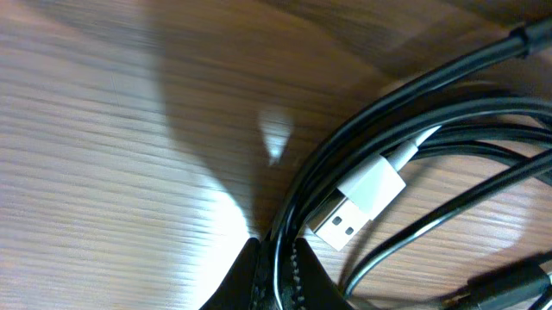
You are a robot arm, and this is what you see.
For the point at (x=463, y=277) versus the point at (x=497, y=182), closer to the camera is the point at (x=497, y=182).
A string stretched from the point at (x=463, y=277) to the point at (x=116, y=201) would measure 13.8 centimetres.
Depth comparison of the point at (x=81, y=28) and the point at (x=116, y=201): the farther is the point at (x=116, y=201).
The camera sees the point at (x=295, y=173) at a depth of 8.6 centimetres.
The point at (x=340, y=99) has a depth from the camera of 7.4 centimetres.
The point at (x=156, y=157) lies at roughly 8.2 centimetres from the camera.
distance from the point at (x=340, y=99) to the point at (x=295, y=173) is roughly 2.6 centimetres
